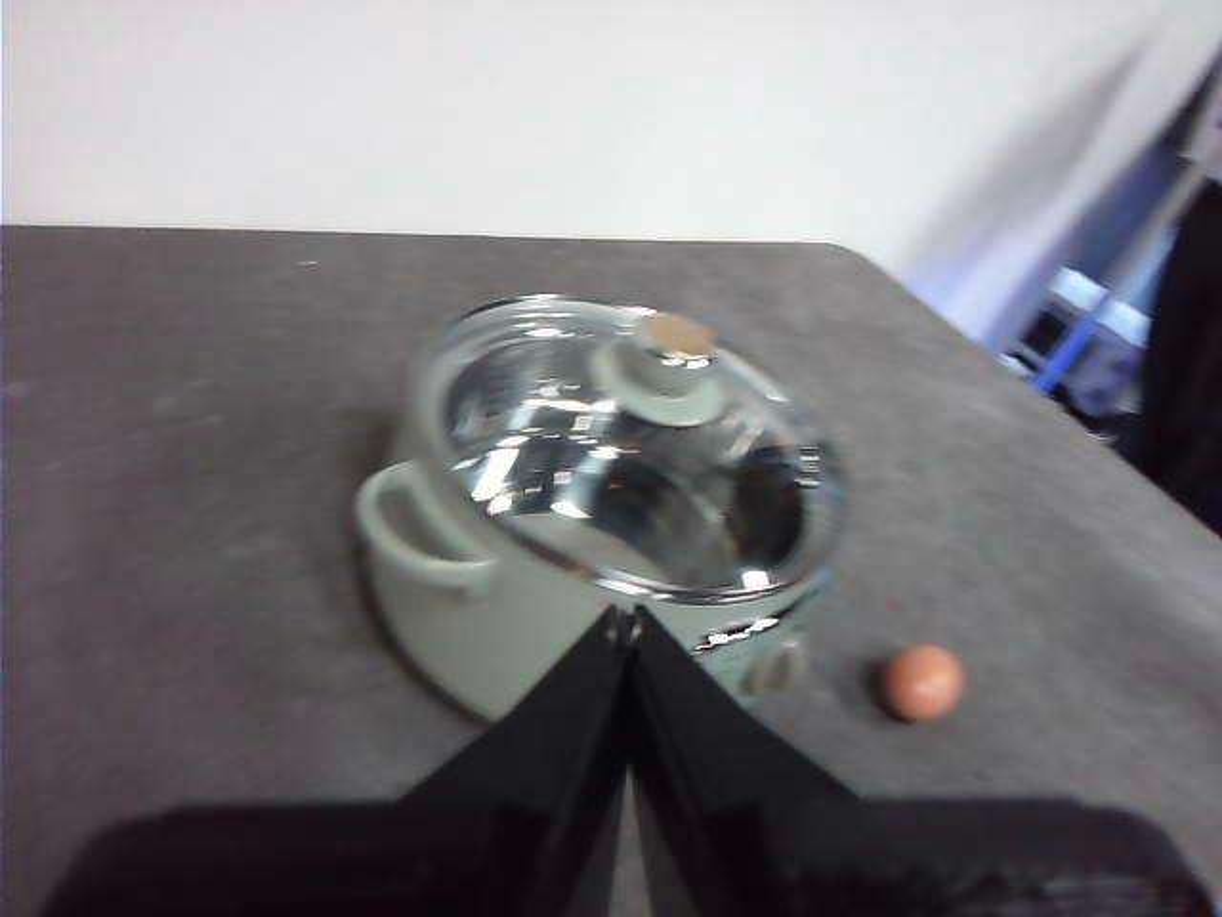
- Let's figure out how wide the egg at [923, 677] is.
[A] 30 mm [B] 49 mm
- [B] 49 mm
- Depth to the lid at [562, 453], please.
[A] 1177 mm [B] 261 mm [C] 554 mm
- [C] 554 mm
